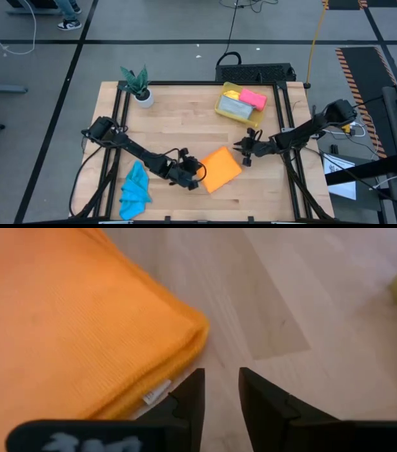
The distance from the camera to the spot at pixel column 200, row 411 is eighty-two millimetres.
The depth of the small white tag @ column 156, row 394 is one hundred thirty-three millimetres.
The spot at pixel column 316, row 276 has a depth from the camera of two hundred nine millimetres.
Measured point to point, the small white tag @ column 156, row 394 and the spot at pixel column 316, row 276 are one hundred ninety-two millimetres apart.
Depth comparison of the spot at pixel column 228, row 351 and the spot at pixel column 297, row 236: the farther is the spot at pixel column 297, row 236.
